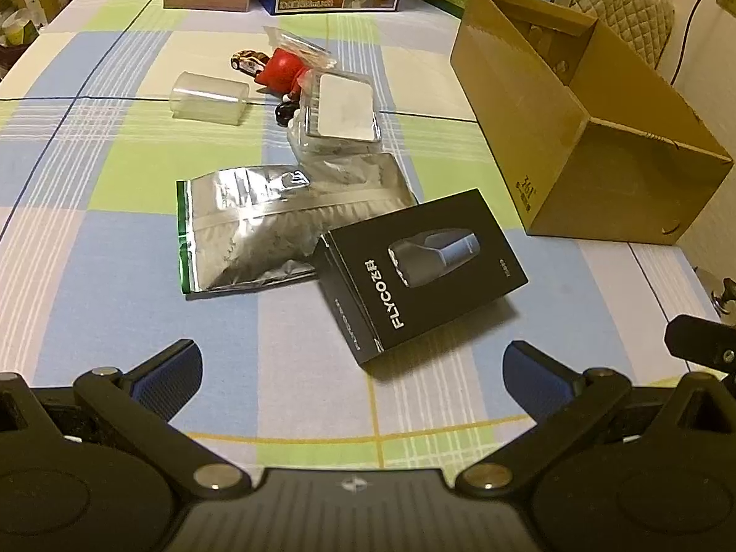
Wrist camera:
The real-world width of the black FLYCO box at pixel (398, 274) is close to 77 millimeters.
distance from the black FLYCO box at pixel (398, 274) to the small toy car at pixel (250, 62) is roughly 346 millimeters
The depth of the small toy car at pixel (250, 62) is 498 millimeters.
